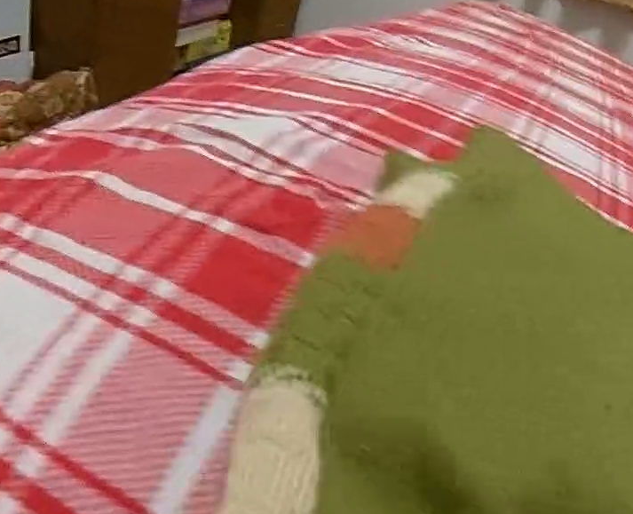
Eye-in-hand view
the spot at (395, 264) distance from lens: 6.1 in
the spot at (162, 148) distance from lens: 9.0 in
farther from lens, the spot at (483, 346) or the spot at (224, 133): the spot at (224, 133)
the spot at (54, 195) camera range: 7.5 in
